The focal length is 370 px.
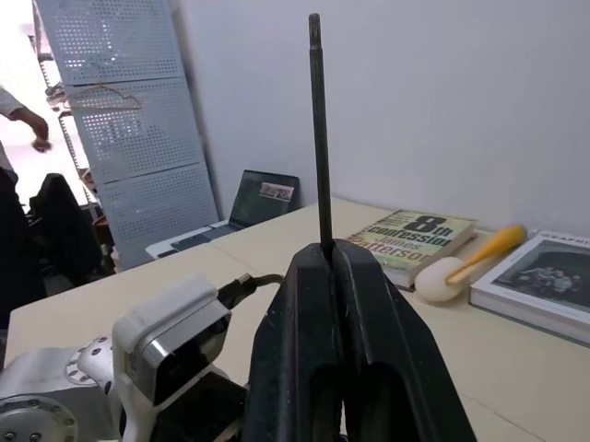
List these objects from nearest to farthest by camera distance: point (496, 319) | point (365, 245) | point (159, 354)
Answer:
point (159, 354), point (496, 319), point (365, 245)

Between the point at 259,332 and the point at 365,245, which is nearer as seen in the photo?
the point at 259,332

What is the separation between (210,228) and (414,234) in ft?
2.94

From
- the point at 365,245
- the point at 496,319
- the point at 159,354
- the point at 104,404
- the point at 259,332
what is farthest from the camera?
the point at 365,245

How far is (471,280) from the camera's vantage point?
20.39 inches

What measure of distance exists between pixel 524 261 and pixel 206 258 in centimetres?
56.8

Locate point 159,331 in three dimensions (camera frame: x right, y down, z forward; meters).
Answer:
(-0.056, 0.049, 0.156)

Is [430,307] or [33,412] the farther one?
[430,307]

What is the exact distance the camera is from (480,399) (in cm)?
35.5

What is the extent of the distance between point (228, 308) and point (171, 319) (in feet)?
0.11

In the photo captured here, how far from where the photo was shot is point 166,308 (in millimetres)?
164

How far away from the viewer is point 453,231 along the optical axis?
0.67 meters

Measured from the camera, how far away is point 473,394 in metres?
0.36

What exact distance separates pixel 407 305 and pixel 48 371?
228mm

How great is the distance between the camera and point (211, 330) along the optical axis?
172mm

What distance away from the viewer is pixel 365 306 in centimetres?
6.6

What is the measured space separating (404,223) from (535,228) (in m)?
0.23

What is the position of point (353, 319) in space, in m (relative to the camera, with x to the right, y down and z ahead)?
(0.012, 0.018, 0.066)

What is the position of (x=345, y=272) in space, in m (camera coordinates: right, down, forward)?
(0.012, 0.011, 0.077)

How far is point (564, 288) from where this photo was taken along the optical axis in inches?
18.14

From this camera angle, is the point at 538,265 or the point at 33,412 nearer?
the point at 33,412

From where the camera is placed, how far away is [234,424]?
0.567 feet

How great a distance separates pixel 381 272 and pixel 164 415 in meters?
0.15
